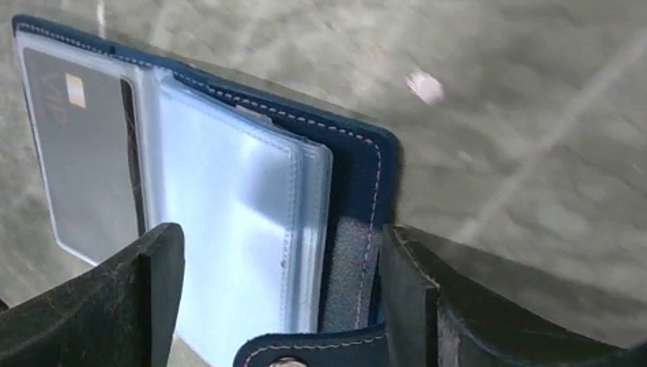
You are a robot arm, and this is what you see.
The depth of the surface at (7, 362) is 2.5 in.
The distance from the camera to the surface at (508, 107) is 4.8 in.
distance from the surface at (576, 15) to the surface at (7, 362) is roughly 4.1 in
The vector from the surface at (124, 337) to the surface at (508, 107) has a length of 3.4 in.
